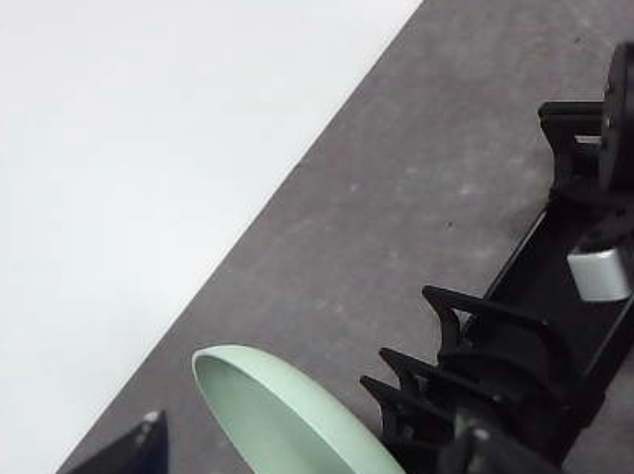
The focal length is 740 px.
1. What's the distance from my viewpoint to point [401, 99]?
Its depth is about 33.4 inches.
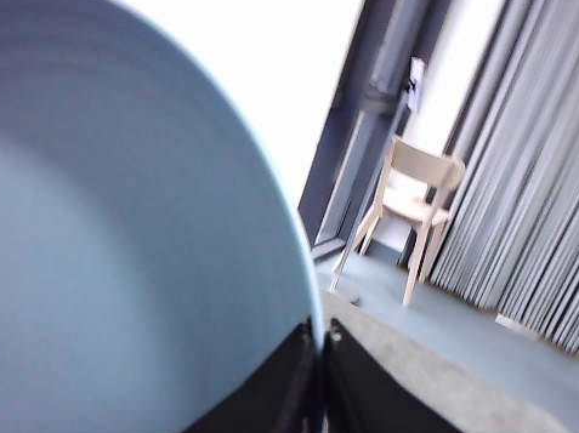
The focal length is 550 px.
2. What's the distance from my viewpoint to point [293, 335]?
Its depth is about 4.7 inches.
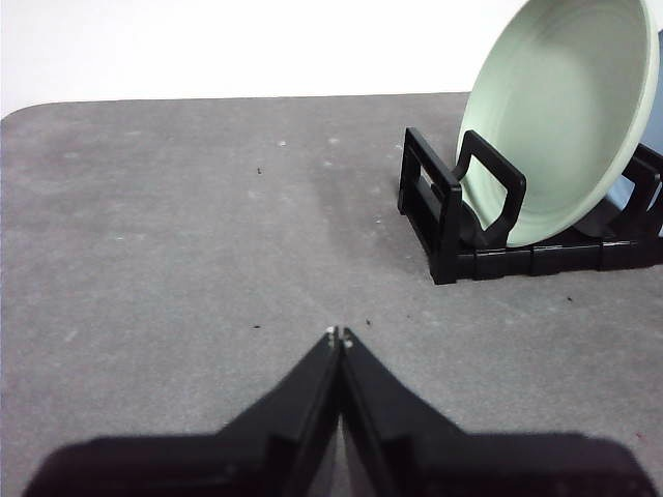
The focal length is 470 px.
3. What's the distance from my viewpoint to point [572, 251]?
Its depth is about 13.8 inches.
